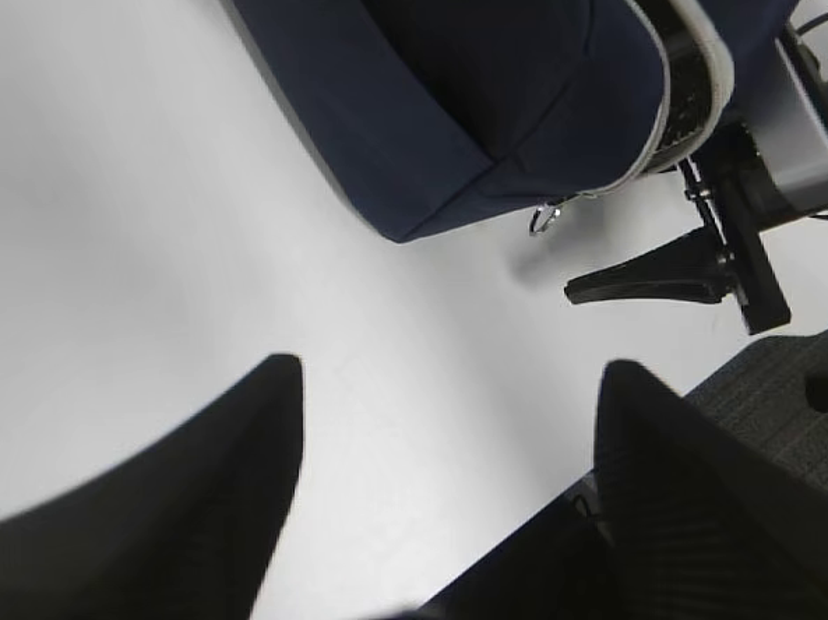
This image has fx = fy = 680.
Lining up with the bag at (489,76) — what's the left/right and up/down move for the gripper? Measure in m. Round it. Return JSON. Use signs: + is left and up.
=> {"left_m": -0.01, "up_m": 0.05}
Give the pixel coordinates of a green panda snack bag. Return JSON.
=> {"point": null}
